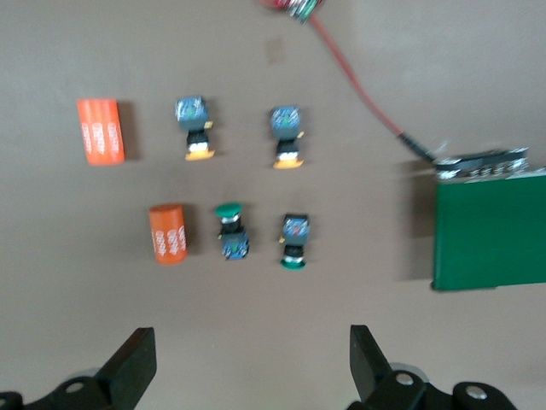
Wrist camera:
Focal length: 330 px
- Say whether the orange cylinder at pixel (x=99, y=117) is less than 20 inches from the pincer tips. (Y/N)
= Y
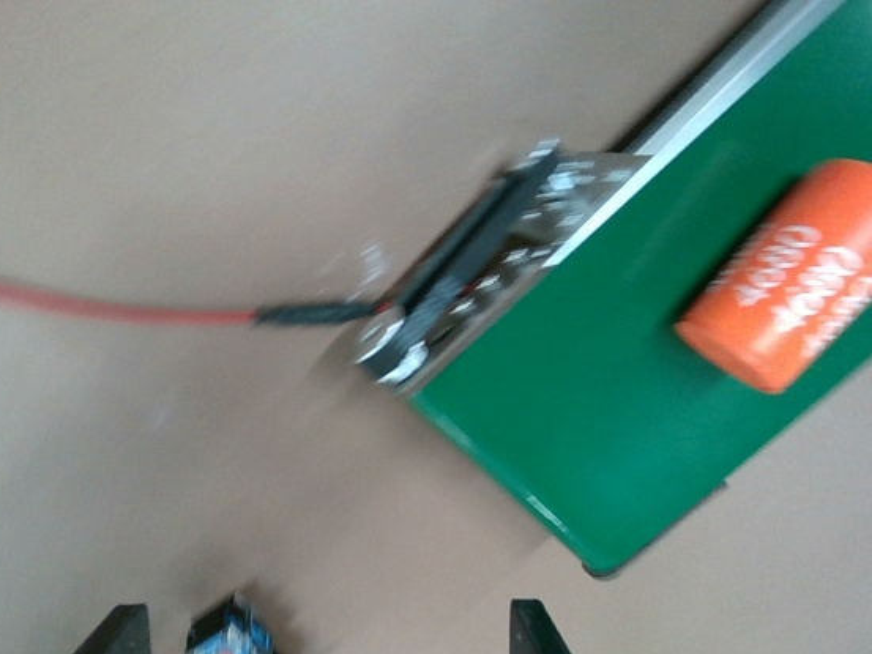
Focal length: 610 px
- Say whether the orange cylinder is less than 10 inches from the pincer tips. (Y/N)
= Y
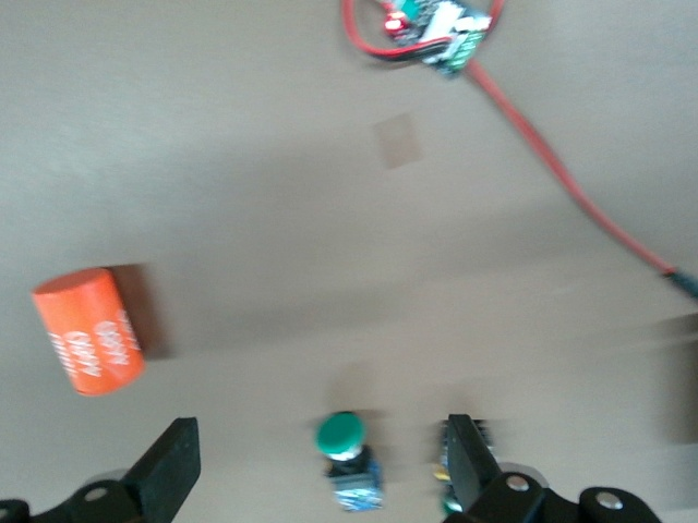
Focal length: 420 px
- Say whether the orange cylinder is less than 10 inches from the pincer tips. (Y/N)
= Y
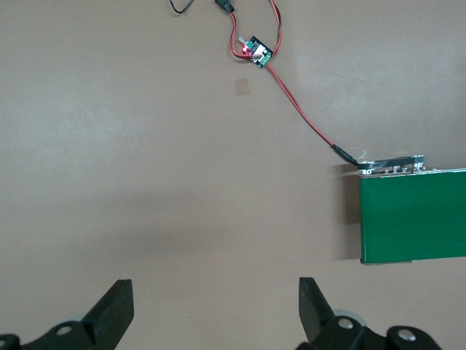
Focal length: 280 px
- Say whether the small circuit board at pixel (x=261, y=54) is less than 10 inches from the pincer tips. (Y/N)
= N
